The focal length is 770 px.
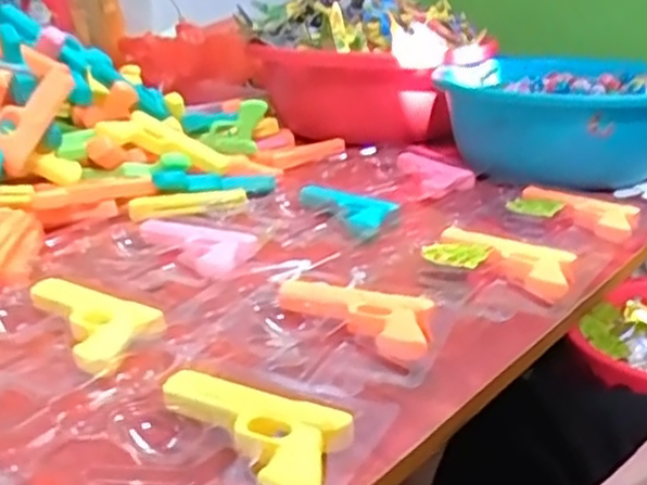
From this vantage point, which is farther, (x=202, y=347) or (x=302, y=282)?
(x=302, y=282)

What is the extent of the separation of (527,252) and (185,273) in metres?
0.252

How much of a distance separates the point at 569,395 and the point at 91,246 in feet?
1.778

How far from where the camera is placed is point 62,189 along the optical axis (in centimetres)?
68.7

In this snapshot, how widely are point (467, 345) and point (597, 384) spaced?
455mm

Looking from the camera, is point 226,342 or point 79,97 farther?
point 79,97

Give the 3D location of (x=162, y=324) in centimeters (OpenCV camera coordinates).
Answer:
(-9.7, 5.0, 47.4)

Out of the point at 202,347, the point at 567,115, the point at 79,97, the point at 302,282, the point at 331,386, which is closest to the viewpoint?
the point at 331,386

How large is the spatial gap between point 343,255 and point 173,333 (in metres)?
0.159

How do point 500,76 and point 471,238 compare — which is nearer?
point 471,238

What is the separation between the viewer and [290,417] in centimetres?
38.5

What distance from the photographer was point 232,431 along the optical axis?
0.383m

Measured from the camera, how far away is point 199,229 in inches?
25.21

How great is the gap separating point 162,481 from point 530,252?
1.092ft

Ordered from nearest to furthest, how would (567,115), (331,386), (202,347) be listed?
(331,386) → (202,347) → (567,115)

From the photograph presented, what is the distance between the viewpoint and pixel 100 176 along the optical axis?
0.723 meters

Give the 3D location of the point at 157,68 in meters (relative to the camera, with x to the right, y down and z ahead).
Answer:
(-0.257, -0.270, 1.228)

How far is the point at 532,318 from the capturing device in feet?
1.623

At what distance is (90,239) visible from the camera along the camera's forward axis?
2.103 ft

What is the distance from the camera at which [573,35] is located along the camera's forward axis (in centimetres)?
117.9

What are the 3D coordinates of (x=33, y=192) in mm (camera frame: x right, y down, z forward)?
(-240, -41, 660)

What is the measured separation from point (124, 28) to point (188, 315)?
1000 mm

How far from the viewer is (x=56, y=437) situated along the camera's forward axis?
1.289 ft
